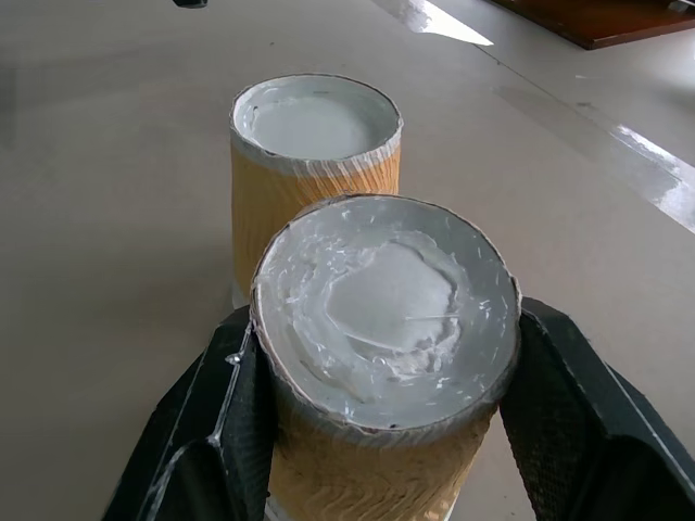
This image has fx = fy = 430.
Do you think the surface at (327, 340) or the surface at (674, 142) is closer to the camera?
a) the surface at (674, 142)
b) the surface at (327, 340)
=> b) the surface at (327, 340)
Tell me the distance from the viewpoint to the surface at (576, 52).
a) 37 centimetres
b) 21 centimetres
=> a) 37 centimetres
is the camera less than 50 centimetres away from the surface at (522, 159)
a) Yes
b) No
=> a) Yes
